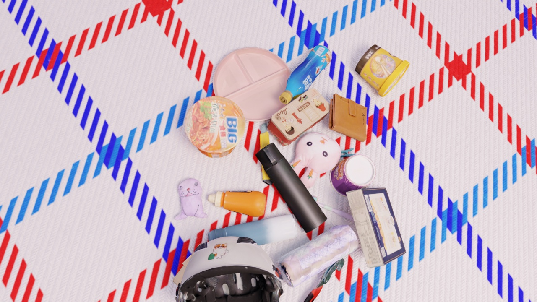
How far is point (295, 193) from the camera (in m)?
0.955
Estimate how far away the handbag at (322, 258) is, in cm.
93.7
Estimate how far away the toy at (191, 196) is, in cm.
98.9
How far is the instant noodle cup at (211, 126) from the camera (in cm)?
100.6
